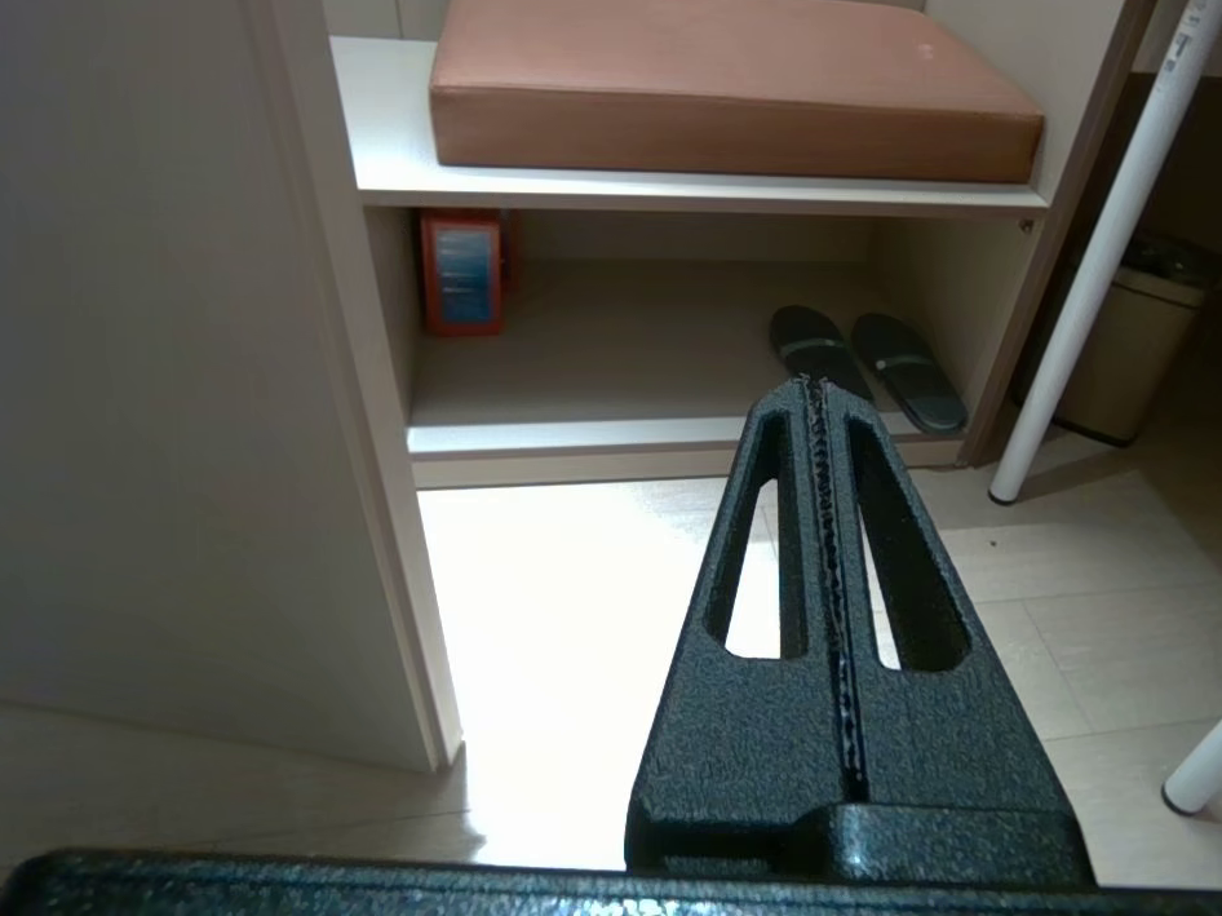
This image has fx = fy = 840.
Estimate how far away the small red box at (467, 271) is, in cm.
117.2
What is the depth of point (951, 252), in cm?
121.4
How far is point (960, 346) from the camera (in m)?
1.217
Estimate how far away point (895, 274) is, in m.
1.403
